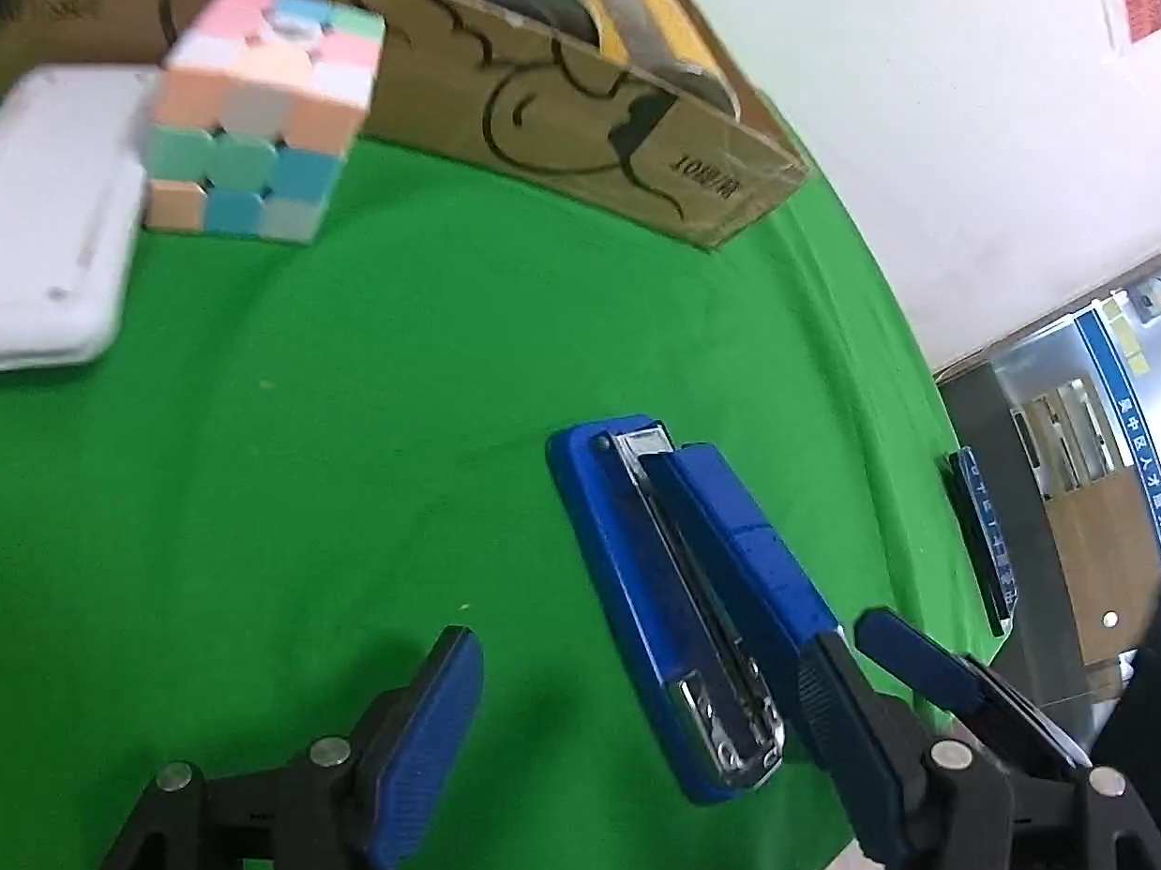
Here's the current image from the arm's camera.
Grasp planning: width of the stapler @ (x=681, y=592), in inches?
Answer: The breadth of the stapler @ (x=681, y=592) is about 2.2 in.
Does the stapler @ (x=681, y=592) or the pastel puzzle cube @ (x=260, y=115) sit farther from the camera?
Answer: Of the stapler @ (x=681, y=592) and the pastel puzzle cube @ (x=260, y=115), the more remote from the camera is the stapler.
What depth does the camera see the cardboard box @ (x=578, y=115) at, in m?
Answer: The distance from the camera to the cardboard box @ (x=578, y=115) is 0.187 m.
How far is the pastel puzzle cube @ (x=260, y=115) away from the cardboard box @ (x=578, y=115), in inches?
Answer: Between the pastel puzzle cube @ (x=260, y=115) and the cardboard box @ (x=578, y=115), the distance is 5.0 in.
